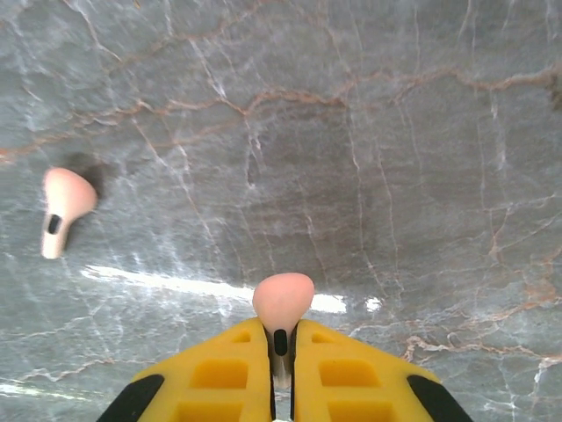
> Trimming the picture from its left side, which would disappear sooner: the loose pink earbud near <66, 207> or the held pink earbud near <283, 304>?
The loose pink earbud
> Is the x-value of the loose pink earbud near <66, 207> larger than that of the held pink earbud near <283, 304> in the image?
No
